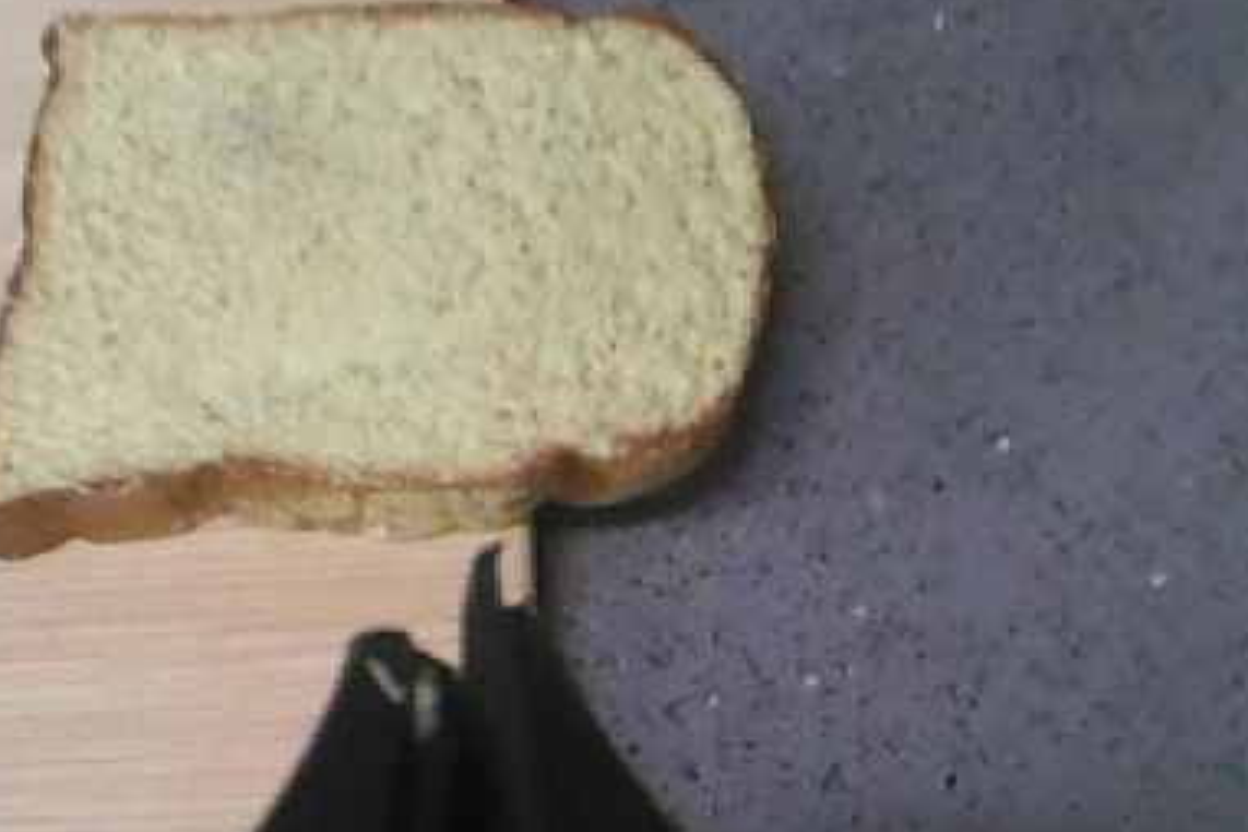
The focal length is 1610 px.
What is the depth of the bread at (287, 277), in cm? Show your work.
Physical size ≈ 13.9 cm
Endpoints: (10, 287), (766, 262)
Apparent size = √((766 − 10)² + (287 − 262)²) = 756 px
Depth = focal length × physical size / apparent size = 1610 × 13.9 / 756 = 29.6 cm
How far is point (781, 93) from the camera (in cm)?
34.5
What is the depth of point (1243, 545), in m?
0.282
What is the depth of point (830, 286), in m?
0.319
